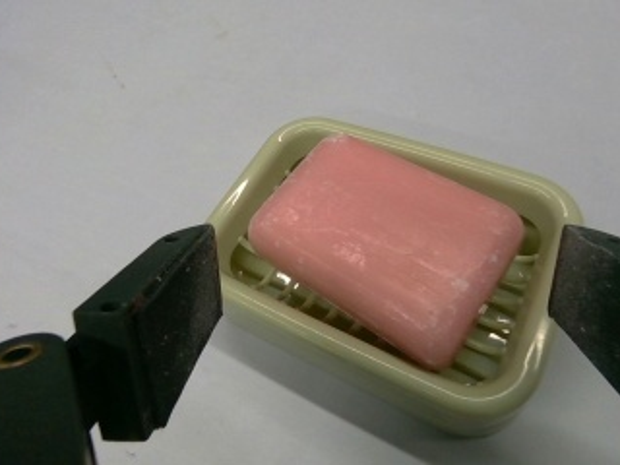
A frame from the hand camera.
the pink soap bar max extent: 73 millimeters
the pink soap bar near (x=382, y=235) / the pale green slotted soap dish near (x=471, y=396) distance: 51 millimeters
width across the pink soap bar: 51 millimeters
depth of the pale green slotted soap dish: 112 millimeters
